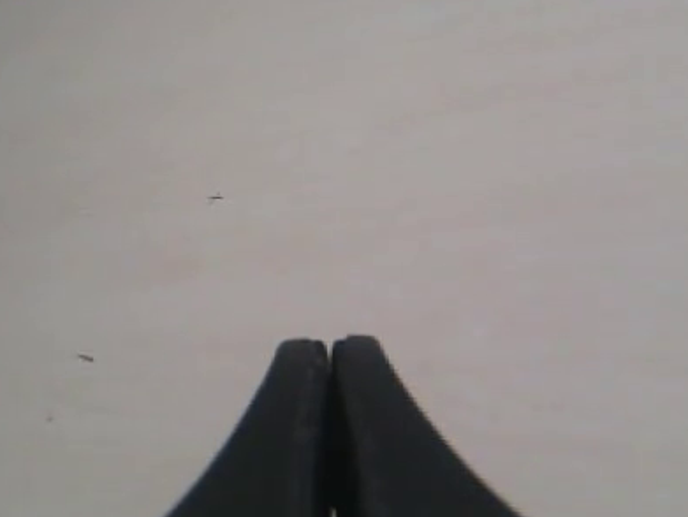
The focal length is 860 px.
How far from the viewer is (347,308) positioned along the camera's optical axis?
1.230 feet

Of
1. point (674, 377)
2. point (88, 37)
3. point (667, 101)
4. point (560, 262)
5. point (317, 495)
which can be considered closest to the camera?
point (317, 495)

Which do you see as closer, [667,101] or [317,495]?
[317,495]

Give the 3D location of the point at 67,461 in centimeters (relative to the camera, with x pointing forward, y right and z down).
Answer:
(39.2, -12.2, 8.9)

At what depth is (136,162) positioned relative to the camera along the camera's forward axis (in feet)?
1.76

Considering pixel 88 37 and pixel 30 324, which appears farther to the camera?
pixel 88 37

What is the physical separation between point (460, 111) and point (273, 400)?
0.34 metres

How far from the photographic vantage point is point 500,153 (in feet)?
1.29

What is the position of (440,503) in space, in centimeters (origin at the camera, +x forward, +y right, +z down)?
(8.0, 0.8, 2.1)

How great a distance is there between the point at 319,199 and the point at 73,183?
0.672ft

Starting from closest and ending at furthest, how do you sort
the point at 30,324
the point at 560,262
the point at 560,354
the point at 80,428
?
the point at 560,354 < the point at 560,262 < the point at 80,428 < the point at 30,324

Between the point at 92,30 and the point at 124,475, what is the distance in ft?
1.48

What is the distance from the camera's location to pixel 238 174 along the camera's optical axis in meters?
0.48

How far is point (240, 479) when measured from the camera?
84mm

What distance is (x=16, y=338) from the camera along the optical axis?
47.2 centimetres

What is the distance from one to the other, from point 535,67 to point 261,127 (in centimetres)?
16.2

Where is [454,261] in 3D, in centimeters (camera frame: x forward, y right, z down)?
(36.4, 4.6, 0.1)

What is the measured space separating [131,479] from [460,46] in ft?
0.89

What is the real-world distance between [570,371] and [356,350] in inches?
8.29

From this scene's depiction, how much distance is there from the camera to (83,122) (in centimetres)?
60.5

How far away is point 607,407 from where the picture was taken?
0.29 meters

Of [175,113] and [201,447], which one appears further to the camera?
[175,113]

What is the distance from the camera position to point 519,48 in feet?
1.43
